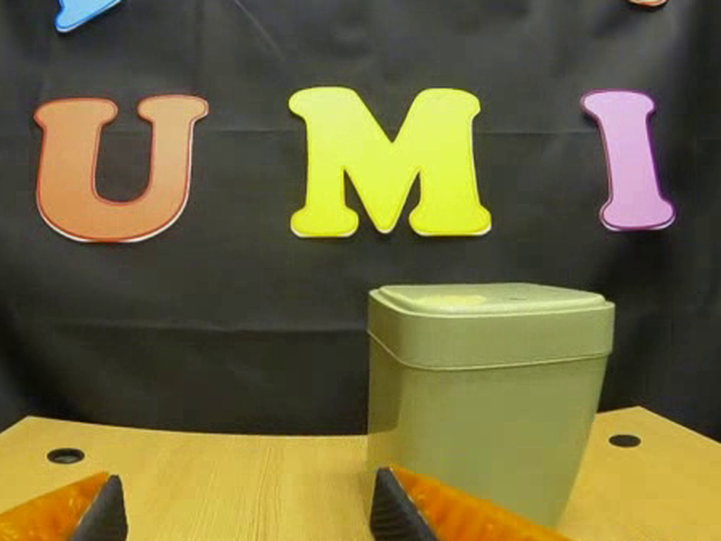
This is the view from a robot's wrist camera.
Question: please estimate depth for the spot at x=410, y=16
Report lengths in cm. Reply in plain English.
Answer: That's 86.1 centimeters.

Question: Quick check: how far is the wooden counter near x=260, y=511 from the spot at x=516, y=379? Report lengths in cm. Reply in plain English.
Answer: roughly 30.3 centimeters

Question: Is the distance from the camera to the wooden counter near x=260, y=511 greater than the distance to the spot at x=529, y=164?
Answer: no

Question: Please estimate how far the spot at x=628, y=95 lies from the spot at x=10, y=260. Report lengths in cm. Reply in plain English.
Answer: Approximately 116.2 centimeters.

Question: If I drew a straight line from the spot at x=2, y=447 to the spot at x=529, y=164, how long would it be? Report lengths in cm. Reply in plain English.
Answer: Close to 96.0 centimeters.

